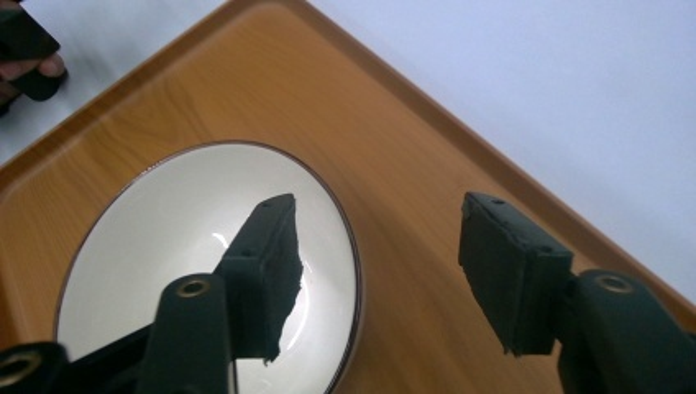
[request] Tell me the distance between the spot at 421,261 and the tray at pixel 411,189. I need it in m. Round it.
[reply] Roughly 0.04 m
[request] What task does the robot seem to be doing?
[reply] It seems to be picking up or placing a bowl on a tray.
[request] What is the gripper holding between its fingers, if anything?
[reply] The gripper is open and isn't holding anything between its fingers.
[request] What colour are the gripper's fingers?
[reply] Black or very dark grey
